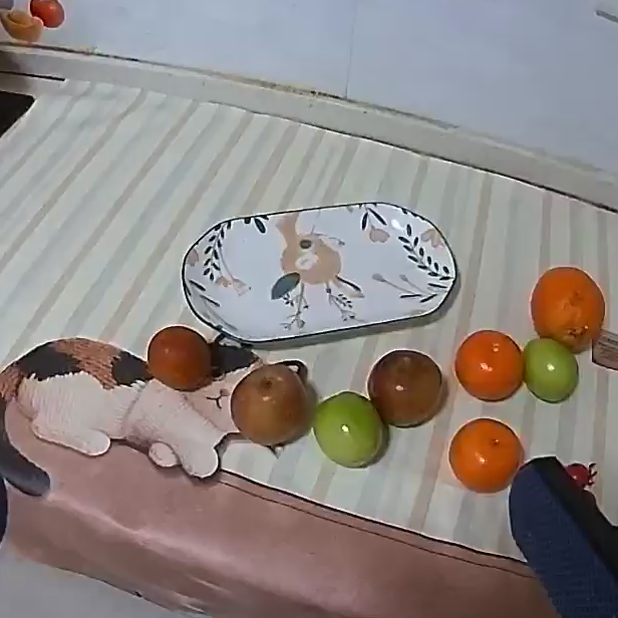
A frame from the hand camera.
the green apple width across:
5.5 cm
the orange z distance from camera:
46.3 cm
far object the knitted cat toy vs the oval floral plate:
the oval floral plate
